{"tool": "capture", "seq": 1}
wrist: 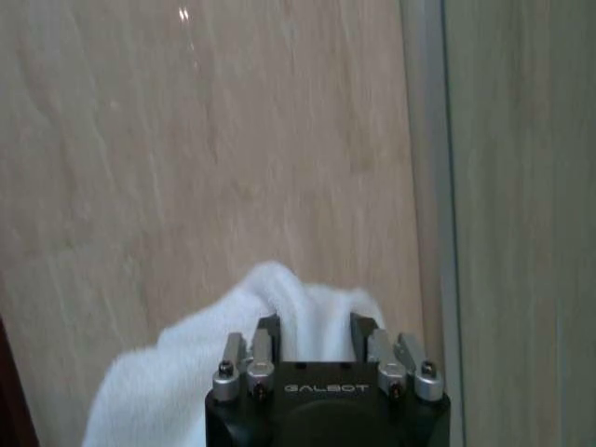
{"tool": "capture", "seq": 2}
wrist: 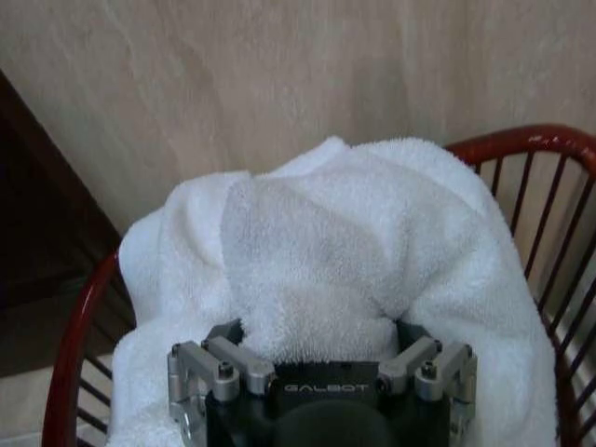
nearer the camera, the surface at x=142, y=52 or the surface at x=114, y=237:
the surface at x=142, y=52
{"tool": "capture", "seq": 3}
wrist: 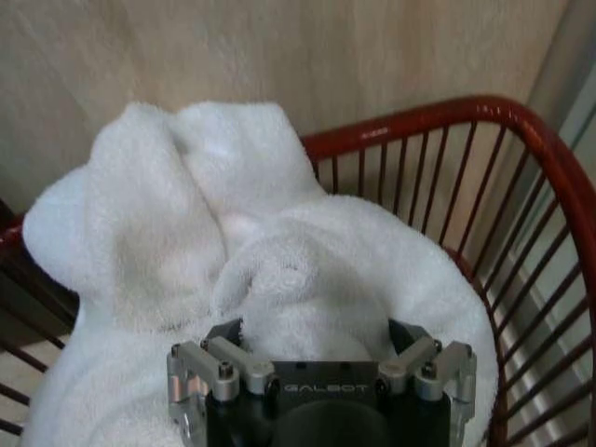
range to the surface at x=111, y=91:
9.4 inches
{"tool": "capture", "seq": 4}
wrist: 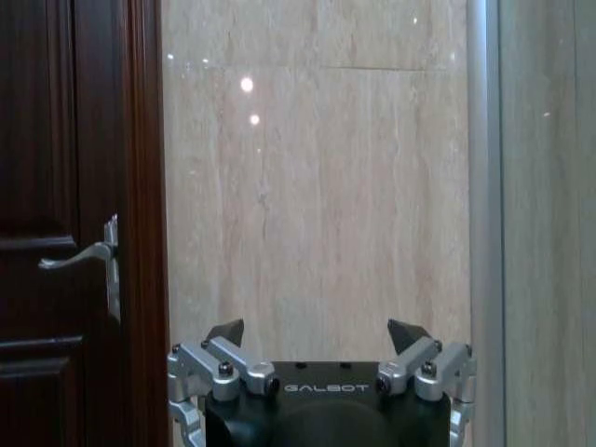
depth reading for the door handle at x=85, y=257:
20.0 inches
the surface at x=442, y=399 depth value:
5.2 inches
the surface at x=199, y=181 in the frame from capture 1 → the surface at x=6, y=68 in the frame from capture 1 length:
8.0 inches
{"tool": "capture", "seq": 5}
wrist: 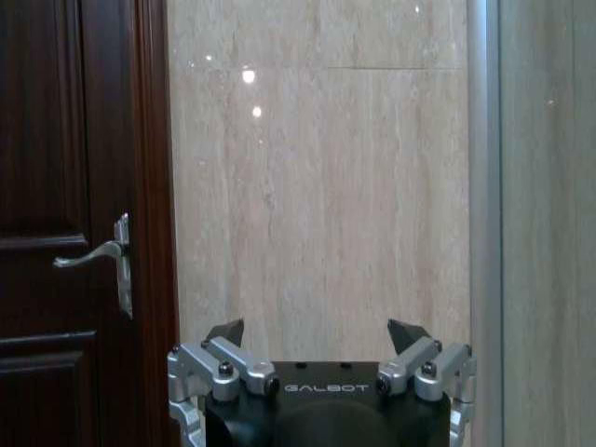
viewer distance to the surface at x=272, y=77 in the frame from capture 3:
10.2 inches
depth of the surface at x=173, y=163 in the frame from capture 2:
12.0 inches
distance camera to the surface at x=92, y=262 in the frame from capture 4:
21.8 inches
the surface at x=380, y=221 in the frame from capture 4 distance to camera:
20.3 inches
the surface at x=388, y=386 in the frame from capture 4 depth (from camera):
5.1 inches
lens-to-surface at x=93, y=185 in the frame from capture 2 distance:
12.3 inches
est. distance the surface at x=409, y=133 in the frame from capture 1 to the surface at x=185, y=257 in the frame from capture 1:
12.7 inches
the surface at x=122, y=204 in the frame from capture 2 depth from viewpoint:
12.9 inches
